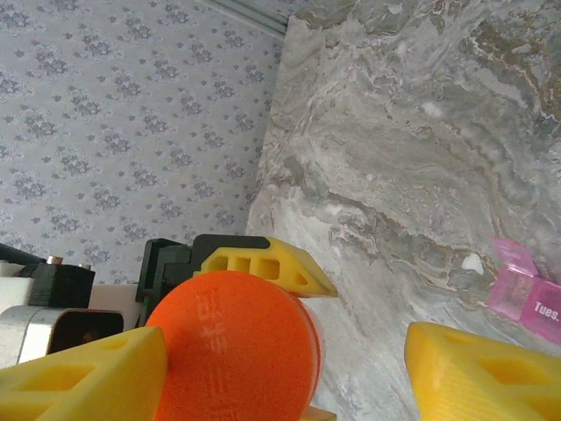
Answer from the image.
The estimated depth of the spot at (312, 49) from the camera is 64.5 cm.
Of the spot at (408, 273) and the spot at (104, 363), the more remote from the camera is the spot at (408, 273).
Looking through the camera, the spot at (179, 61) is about 72.4 cm away.
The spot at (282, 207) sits 65.4 cm from the camera.
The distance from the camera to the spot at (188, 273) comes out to 16.7 cm.
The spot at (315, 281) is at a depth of 15.2 cm.
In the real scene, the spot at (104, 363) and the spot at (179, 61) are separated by 76.3 cm, point to point.
